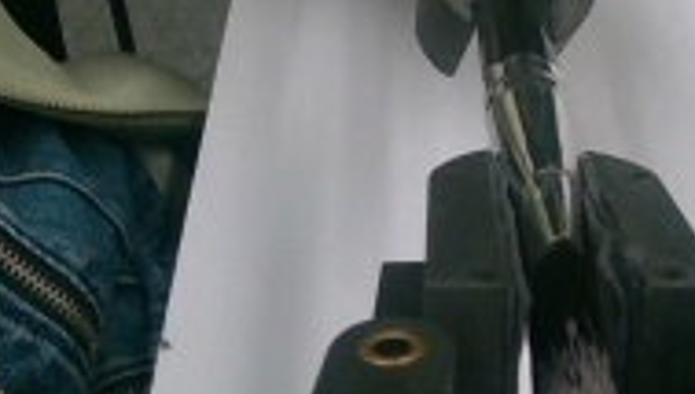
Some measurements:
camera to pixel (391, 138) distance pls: The range from the camera to pixel (391, 138) is 0.260 m.
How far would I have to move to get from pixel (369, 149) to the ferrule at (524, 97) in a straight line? The distance from pixel (369, 149) to the ferrule at (524, 97) is 0.152 m.
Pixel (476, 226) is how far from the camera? The image puts pixel (476, 226) at a depth of 0.088 m.
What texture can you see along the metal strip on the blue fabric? It has a row of small interlocking zipper teeth.
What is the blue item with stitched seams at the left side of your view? It looks like a piece of denim clothing, such as jeans.
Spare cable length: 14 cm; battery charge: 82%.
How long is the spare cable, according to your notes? The spare cable is 14 cm long.
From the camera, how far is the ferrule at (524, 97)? Along the camera's viewing axis, the ferrule at (524, 97) is 0.107 m out.
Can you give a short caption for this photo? A brush with a shiny metal collar sits between dark gripper jaws above a pale surface.
